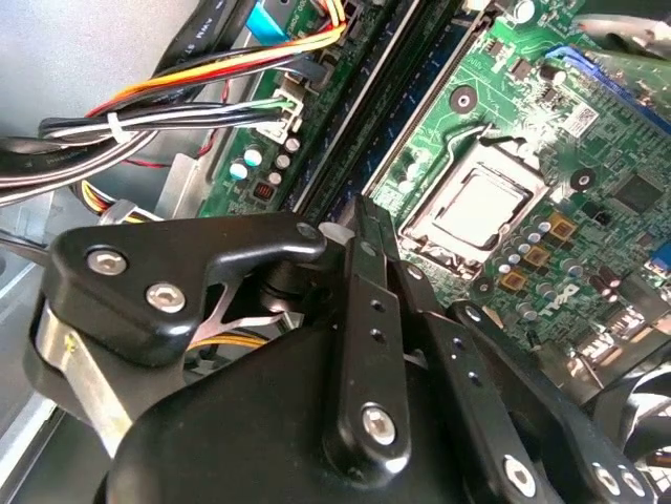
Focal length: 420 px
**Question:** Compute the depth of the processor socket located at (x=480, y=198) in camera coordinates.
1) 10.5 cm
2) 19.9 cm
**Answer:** 2

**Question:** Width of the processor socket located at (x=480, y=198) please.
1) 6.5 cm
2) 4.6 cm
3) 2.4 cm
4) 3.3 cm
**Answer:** 1

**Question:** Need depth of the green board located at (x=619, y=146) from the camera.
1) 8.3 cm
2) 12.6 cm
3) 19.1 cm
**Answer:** 3

